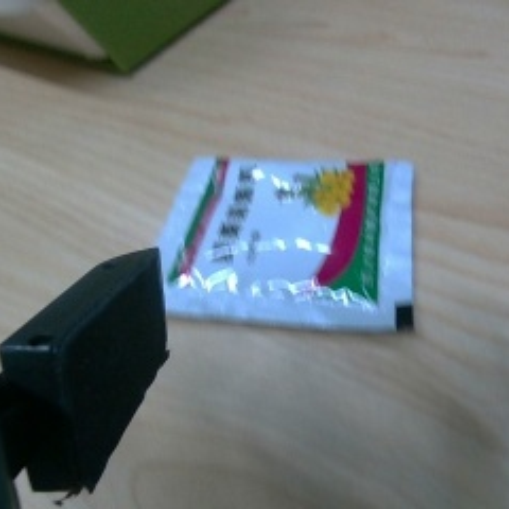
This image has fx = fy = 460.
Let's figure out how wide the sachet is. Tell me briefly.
3.3 inches wide.
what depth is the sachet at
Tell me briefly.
Approximately 5.8 inches.
